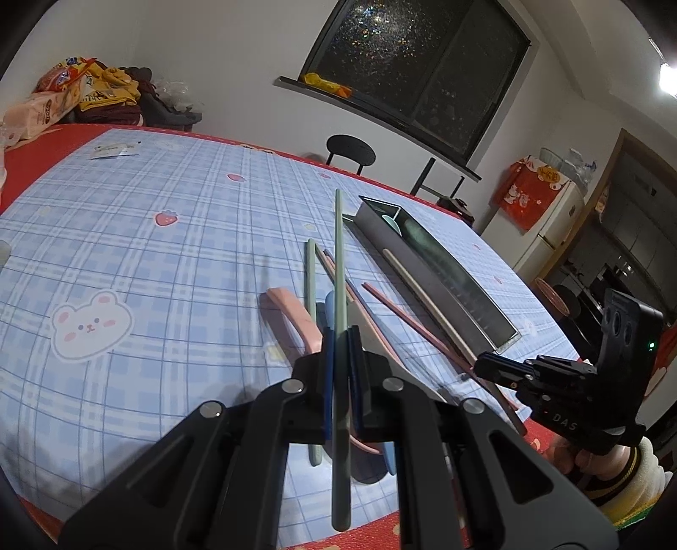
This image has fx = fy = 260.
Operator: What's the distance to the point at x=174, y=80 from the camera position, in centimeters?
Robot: It's roughly 75.4 cm from the lens.
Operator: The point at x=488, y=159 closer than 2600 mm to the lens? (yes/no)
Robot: Yes
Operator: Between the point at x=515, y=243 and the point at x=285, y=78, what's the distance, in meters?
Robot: I'd say 1.851 m.
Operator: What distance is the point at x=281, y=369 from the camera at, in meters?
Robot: Roughly 0.158 m.
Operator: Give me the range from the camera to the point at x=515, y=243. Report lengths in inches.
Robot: It's roughly 64.2 in from the lens.
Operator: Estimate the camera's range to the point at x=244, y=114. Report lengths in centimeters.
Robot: It's 101.5 cm away.
